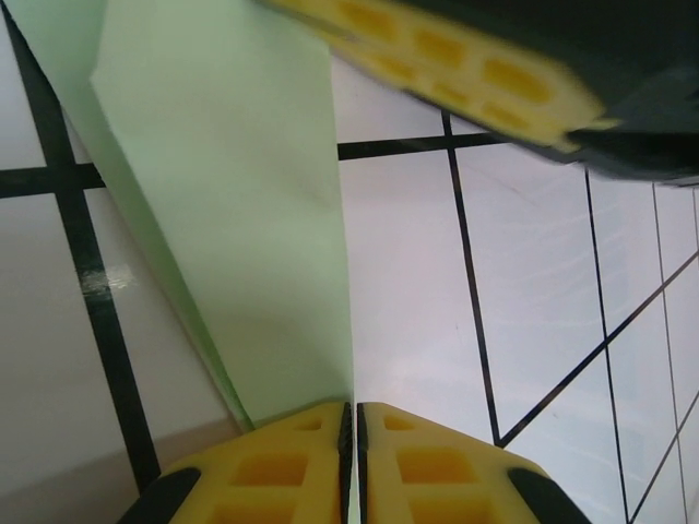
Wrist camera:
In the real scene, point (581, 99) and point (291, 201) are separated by 5.7 cm, point to point.
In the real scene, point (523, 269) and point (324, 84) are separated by 10.0 cm, point to point.
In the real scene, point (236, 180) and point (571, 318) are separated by 15.7 cm, point to point.
